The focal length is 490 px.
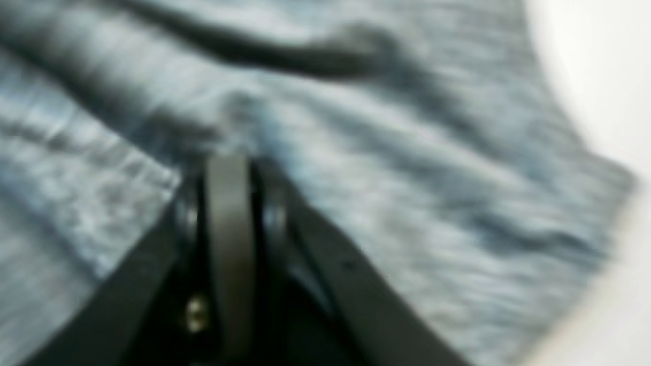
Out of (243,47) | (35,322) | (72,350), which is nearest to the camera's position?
(72,350)

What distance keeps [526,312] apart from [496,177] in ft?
0.112

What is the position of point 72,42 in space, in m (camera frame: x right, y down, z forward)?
(-0.058, -0.033, 0.108)

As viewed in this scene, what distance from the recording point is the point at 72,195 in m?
0.100

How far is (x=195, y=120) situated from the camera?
11.1 cm

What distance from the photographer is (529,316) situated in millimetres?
125

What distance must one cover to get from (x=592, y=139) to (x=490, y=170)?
40mm

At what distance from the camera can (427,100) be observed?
0.434 ft

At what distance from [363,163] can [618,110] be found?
3.33 inches

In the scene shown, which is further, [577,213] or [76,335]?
[577,213]

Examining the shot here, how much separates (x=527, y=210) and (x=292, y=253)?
0.232ft

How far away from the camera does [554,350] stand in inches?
5.07

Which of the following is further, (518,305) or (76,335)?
(518,305)

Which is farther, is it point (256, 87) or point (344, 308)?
point (256, 87)

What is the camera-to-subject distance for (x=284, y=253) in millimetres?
88

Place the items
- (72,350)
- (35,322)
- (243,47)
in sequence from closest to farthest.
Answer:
(72,350) → (35,322) → (243,47)

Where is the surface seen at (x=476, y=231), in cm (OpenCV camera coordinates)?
(3.6, 1.2, 12.7)

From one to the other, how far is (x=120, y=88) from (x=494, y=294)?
10.1cm

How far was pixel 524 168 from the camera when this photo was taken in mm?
136

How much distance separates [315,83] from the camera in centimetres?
12.5

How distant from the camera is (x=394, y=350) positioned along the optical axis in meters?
0.064

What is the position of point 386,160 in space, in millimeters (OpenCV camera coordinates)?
(14, -5, 125)

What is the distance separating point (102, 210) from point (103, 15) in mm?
47
